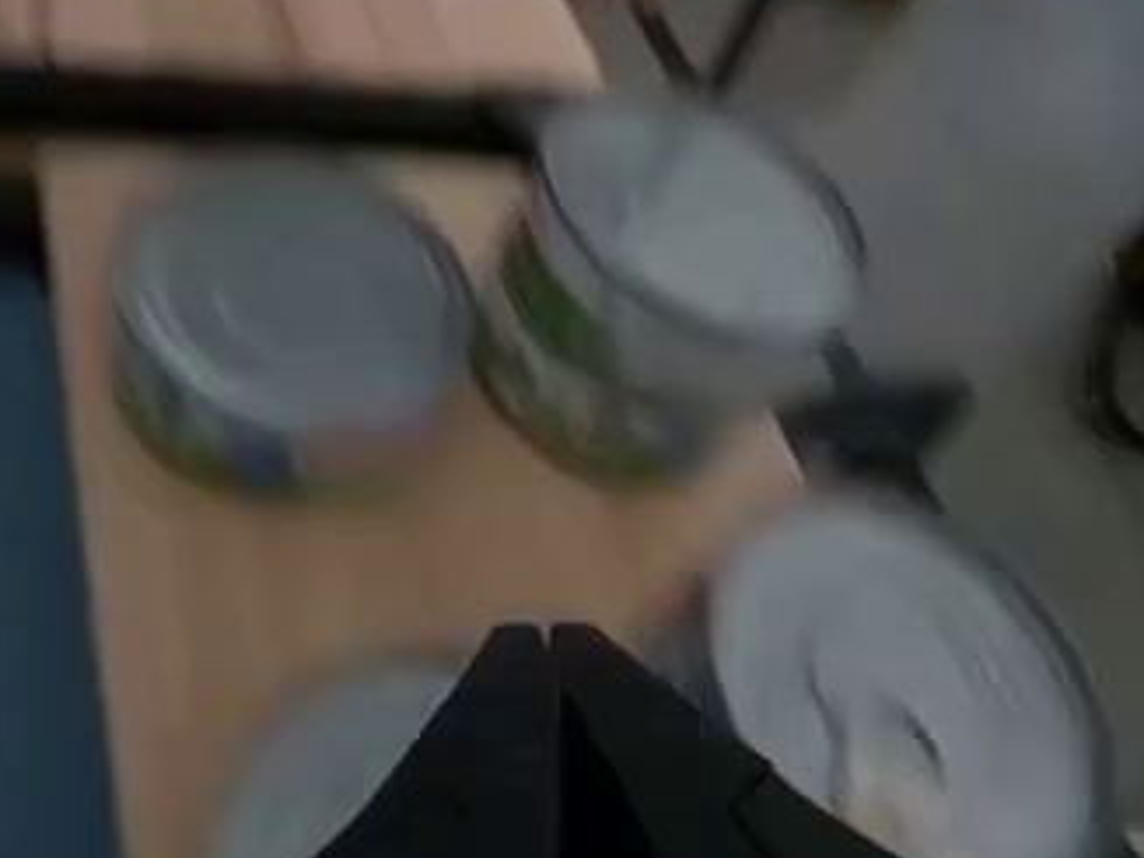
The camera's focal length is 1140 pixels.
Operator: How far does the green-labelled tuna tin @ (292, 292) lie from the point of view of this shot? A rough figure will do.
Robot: The distance between the camera and the green-labelled tuna tin @ (292, 292) comes out to 26 centimetres.
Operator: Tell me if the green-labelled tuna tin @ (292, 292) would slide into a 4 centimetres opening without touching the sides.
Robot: nope
